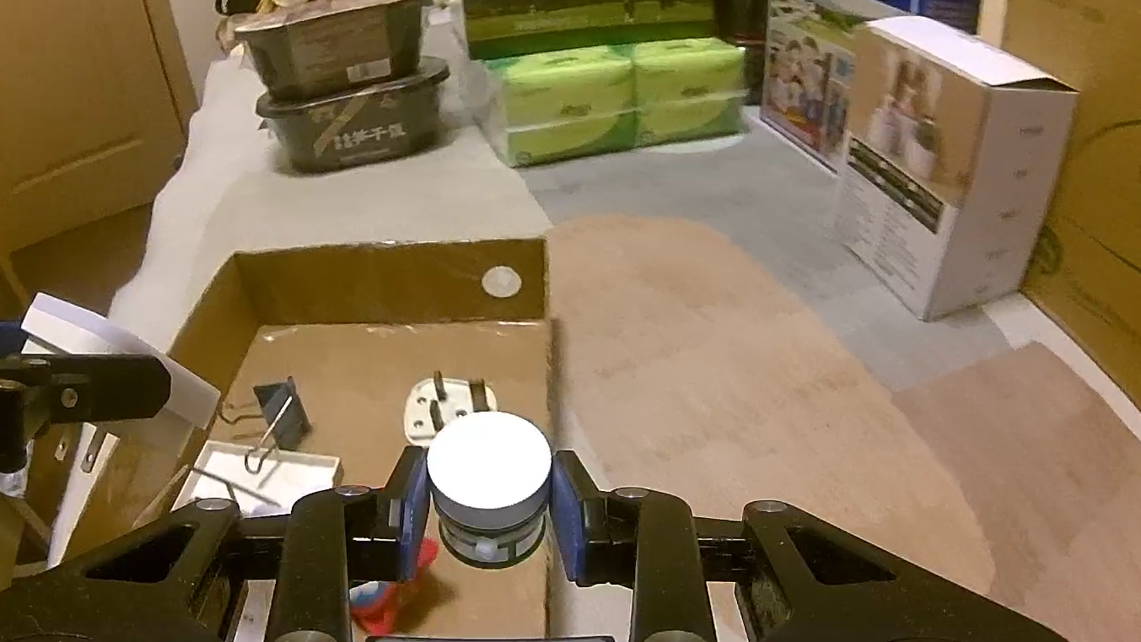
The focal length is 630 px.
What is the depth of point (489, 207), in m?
0.546
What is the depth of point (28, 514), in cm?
65.0
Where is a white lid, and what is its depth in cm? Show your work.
Position in the image: (488, 459)
Edges: (427, 461), (551, 461)
Size in the image = 551 − 427 = 124 px
True size ≈ 2.7 cm
Distance from the camera = focal length × true size ÷ size in the image = 630 × 2.7 ÷ 124 = 13.7 cm
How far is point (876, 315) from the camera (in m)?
0.390
